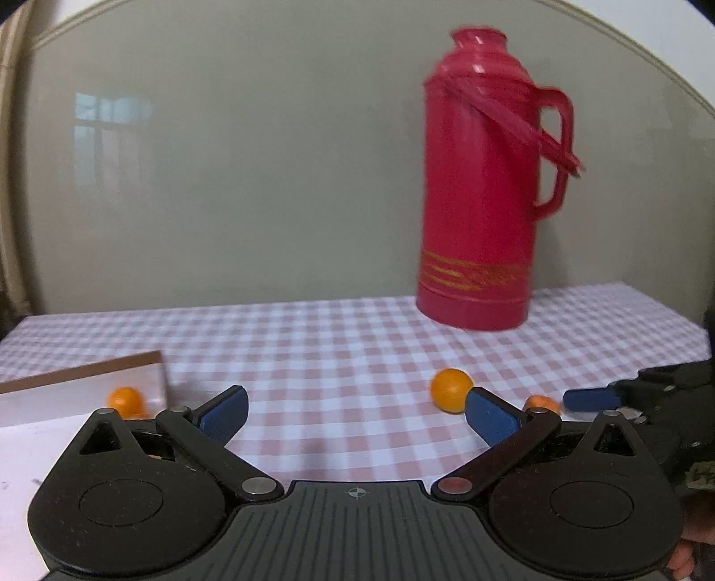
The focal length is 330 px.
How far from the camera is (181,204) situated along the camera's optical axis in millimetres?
420

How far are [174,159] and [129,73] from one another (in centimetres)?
18.5

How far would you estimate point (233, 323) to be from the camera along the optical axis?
1.274 ft

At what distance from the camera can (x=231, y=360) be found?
315 mm

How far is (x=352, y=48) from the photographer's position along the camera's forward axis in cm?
36.4

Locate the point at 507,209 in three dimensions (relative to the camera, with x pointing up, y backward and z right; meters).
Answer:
(0.106, -0.321, 0.160)

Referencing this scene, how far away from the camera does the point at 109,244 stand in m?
0.42

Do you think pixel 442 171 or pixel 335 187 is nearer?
pixel 442 171

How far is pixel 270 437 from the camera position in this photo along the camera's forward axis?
0.22m

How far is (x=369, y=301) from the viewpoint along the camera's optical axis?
0.45m

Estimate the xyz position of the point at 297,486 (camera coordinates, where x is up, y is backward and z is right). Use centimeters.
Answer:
(-3.7, -6.1, -1.2)

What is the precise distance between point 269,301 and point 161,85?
1.259 feet

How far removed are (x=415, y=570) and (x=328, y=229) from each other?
45.1cm

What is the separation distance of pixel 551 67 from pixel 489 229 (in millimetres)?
381

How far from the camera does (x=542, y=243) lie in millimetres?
499

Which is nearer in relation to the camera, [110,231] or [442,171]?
[442,171]

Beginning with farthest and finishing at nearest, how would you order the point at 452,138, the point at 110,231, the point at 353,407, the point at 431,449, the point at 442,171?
the point at 110,231, the point at 442,171, the point at 452,138, the point at 353,407, the point at 431,449

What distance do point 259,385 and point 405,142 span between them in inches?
14.48

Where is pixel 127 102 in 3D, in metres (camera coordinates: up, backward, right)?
(0.314, -0.343, -0.351)

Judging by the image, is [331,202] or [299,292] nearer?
[331,202]

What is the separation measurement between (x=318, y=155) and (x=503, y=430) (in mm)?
418

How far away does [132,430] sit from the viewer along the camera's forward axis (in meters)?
0.08

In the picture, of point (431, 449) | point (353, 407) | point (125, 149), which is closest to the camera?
point (431, 449)
